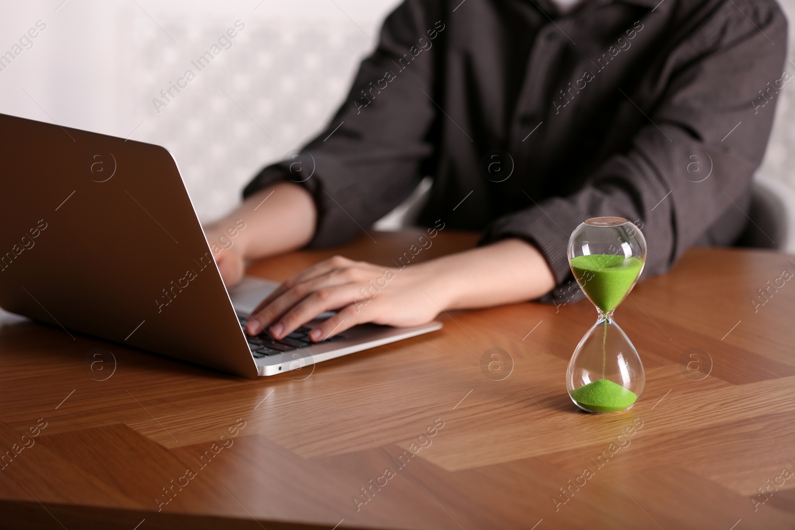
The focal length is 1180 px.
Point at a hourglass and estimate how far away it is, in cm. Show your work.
Position in the image: (606, 341)
Opposite edges: (604, 413), (607, 217)
Apparent size = √((607 − 604)² + (413 − 217)²) = 196 px
Physical size ≈ 12.0 cm
Distance = focal length × physical size ÷ apparent size = 1180 × 12.0 ÷ 196 = 72.2 cm
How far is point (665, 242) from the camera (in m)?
1.009
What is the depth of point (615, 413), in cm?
72.4
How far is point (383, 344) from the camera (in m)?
0.846
